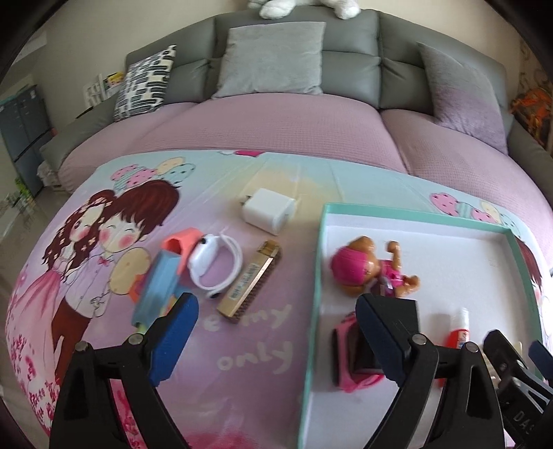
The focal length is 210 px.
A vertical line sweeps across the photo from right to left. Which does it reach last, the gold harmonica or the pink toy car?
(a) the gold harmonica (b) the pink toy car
(a) the gold harmonica
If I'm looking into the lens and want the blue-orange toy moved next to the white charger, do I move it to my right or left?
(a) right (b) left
(b) left
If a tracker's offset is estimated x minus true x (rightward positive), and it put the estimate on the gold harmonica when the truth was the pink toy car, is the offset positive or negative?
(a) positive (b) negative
(b) negative
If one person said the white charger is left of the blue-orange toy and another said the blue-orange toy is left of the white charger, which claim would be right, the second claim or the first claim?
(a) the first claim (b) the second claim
(b) the second claim
